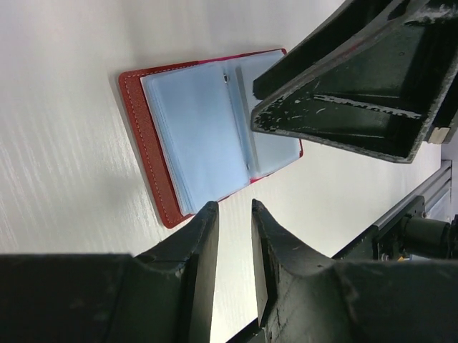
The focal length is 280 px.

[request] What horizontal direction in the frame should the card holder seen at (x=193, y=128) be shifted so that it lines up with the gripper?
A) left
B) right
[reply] B) right
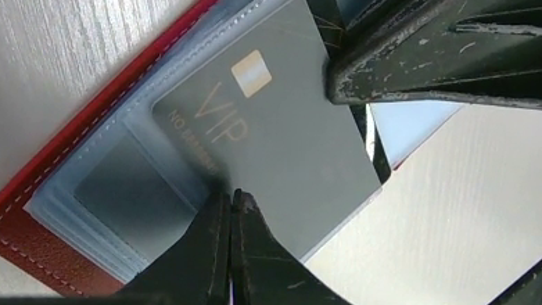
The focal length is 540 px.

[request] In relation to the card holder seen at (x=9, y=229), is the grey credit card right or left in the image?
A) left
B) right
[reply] B) right
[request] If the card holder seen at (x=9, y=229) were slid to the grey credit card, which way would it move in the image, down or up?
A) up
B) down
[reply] A) up
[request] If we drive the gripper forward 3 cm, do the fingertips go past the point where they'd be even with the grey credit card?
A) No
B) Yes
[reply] B) Yes
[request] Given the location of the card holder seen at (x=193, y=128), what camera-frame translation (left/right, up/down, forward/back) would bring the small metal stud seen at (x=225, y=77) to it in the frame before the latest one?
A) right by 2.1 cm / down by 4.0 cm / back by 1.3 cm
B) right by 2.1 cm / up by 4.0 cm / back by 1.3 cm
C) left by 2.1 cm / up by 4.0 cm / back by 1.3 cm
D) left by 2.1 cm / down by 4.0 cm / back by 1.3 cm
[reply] D) left by 2.1 cm / down by 4.0 cm / back by 1.3 cm
